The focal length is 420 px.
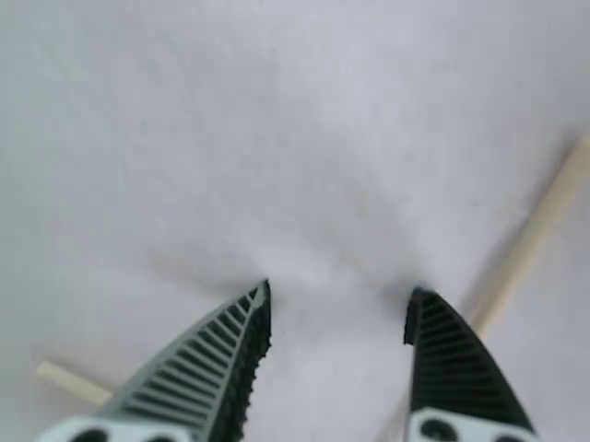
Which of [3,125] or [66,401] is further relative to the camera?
[66,401]

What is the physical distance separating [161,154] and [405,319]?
94mm

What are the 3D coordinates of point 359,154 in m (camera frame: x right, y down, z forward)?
(0.019, -0.020, 0.121)

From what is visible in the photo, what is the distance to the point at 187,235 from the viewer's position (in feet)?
0.43

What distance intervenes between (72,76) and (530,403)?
186 mm

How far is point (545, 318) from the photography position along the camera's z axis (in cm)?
14.0

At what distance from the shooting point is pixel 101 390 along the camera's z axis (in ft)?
0.50

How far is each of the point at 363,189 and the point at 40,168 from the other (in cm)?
9.6

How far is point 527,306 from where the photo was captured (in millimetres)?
138

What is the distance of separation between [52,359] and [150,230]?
0.213 feet

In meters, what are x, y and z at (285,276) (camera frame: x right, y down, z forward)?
(-0.003, 0.018, 0.136)

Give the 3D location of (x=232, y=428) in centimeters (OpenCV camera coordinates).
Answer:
(-1.3, 4.3, 8.7)

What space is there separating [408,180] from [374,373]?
0.07 m

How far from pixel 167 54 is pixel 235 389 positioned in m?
0.09

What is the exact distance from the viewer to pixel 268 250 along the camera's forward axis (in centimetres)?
13.3

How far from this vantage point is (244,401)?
0.320 ft

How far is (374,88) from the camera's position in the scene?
0.374 ft

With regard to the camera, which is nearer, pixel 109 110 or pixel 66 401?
pixel 109 110

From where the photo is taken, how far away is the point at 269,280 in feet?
0.45

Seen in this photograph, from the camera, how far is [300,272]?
0.14 m
